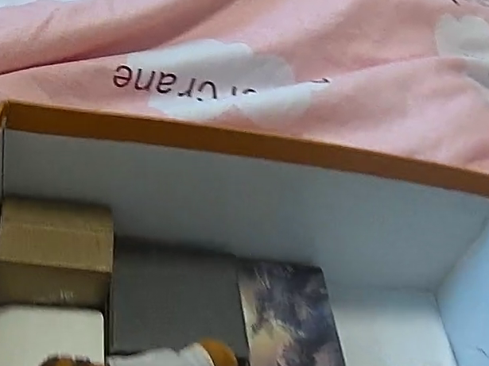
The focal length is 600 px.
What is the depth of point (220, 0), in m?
0.47
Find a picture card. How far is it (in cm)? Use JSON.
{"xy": [292, 325], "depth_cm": 33.1}
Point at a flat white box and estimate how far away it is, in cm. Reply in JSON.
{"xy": [44, 349], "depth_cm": 25.8}
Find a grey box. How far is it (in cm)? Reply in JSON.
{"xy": [176, 293], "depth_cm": 30.5}
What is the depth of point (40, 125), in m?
0.25
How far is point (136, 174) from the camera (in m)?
0.28
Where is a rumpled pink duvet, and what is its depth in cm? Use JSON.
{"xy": [223, 16], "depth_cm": 47.6}
